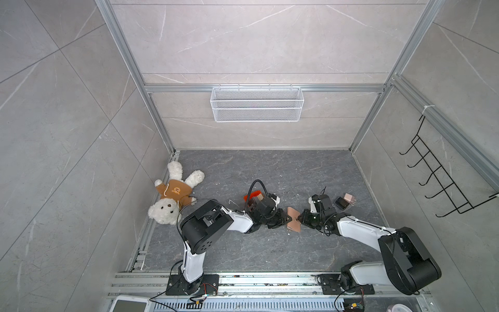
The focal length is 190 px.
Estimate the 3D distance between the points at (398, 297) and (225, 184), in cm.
88.4
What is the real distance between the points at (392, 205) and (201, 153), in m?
1.10
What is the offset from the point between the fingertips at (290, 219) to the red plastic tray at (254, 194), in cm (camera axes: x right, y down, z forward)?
-16.9, -10.3, 9.0
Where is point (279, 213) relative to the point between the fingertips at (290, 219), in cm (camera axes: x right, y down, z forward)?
-6.0, -4.7, -7.3
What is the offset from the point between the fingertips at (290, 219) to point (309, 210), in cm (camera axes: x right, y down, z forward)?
7.3, -5.4, -5.4
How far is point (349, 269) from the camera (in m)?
0.65
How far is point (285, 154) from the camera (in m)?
1.21
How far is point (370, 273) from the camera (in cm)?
56.0
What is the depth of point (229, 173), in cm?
111.2
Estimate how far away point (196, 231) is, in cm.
50.0
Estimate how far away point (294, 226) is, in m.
0.89
